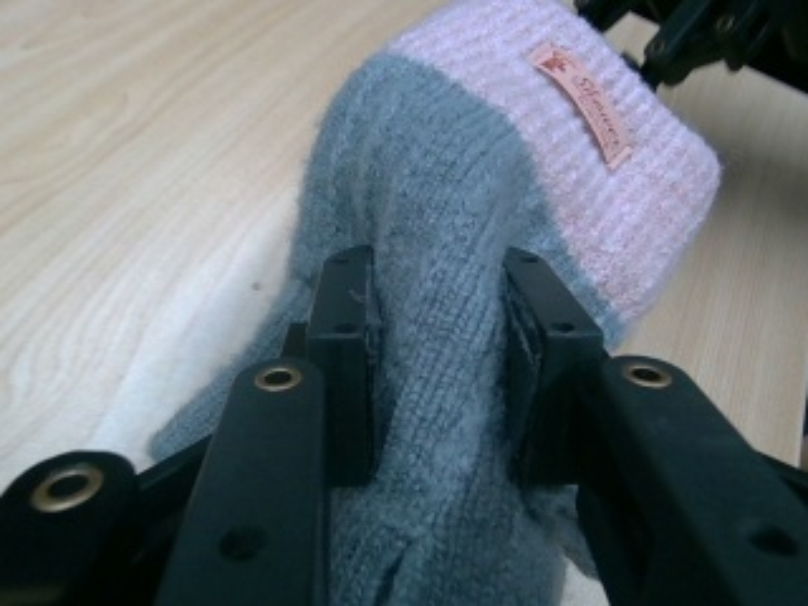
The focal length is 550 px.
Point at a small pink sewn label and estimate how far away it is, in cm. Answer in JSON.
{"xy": [551, 59], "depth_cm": 11.7}
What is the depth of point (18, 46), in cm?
28.0
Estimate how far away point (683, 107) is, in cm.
35.4
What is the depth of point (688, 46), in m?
0.20
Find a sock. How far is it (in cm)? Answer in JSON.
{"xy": [463, 170], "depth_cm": 9.8}
